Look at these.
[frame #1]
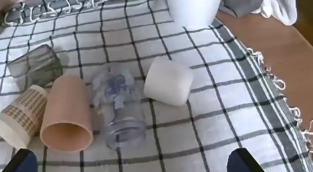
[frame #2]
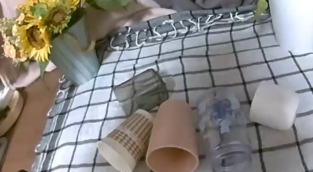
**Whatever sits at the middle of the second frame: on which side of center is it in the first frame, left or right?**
Left

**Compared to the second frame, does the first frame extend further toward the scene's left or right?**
Right

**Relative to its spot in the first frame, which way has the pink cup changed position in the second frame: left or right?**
Right

